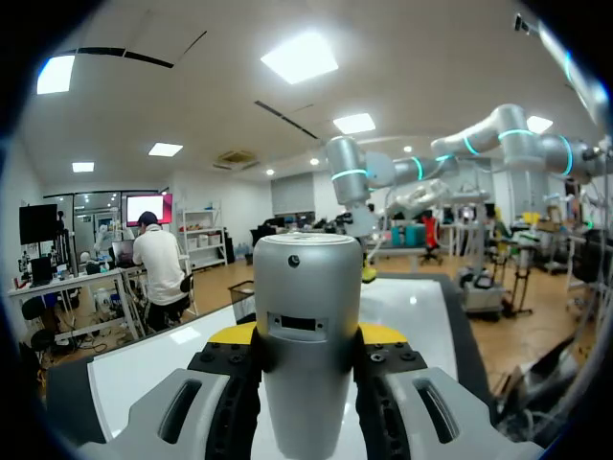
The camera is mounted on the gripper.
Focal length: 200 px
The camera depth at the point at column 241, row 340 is 0.3 ft.
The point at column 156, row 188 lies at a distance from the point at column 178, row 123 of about 10.4 ft.
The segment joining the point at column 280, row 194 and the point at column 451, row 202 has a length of 16.9 ft.
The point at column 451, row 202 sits 5.0 ft from the camera.
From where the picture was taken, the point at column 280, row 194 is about 19.8 ft away.
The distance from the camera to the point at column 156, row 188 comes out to 14.2 ft.
